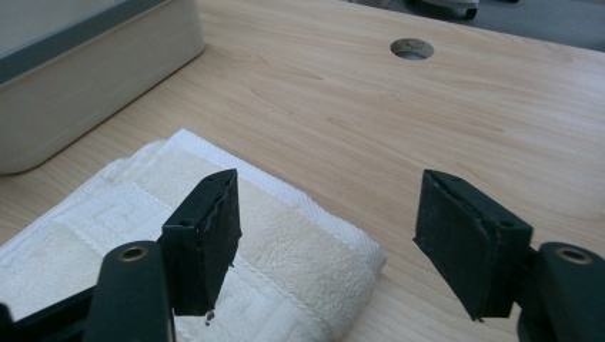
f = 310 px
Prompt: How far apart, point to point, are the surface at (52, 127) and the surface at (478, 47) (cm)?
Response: 43.5 cm

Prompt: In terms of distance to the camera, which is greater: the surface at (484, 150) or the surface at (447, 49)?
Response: The surface at (447, 49)

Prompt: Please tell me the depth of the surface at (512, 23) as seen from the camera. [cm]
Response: 150.3 cm

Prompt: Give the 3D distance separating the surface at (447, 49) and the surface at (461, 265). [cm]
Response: 34.5 cm

